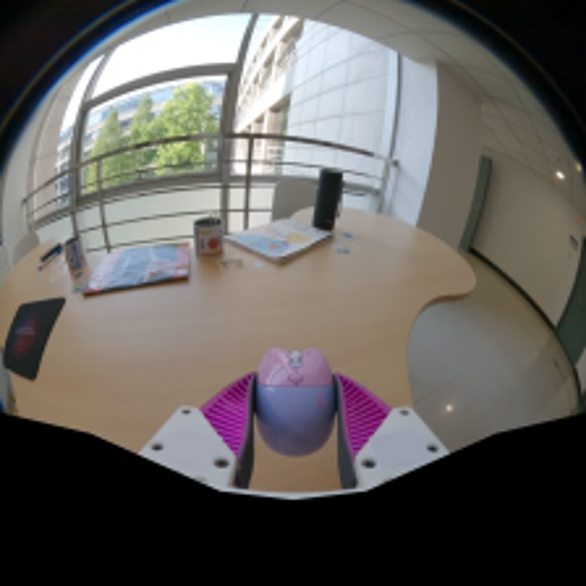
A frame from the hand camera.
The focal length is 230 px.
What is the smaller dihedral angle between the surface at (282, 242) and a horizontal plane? 1°
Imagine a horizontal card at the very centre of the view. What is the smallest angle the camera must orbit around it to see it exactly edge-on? 34°
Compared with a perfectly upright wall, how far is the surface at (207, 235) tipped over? 6°
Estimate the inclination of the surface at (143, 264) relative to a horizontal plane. 0°
